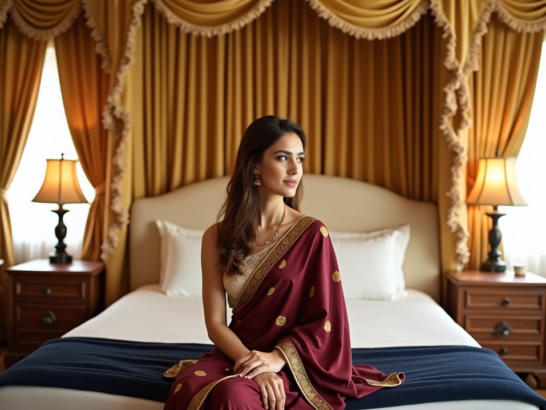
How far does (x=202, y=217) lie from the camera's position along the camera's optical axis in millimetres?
3806

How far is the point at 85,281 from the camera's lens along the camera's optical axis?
11.7ft

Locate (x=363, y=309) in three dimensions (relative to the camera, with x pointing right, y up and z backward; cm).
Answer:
(49, -56, -322)

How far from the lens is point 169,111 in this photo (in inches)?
158

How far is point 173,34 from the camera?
395 centimetres

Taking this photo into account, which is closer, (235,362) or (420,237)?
(235,362)

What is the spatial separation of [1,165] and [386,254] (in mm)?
2661

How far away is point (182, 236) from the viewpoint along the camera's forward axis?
3.62 meters

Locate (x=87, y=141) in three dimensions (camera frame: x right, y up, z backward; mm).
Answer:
(-1255, 425, -4010)

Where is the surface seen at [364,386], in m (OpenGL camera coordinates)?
(0.32, -0.63, -2.06)

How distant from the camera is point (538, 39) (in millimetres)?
3737

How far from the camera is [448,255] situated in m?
3.65

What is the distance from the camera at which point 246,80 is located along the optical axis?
3955mm

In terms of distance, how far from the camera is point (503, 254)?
385cm

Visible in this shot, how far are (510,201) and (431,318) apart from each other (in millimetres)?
940

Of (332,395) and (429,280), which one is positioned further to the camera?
(429,280)

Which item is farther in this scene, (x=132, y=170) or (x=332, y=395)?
(x=132, y=170)

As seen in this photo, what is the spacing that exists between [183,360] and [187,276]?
3.80ft

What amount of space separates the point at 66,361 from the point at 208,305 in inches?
25.5

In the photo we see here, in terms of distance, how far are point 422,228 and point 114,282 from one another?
1970 mm

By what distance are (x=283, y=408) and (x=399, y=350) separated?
2.72ft
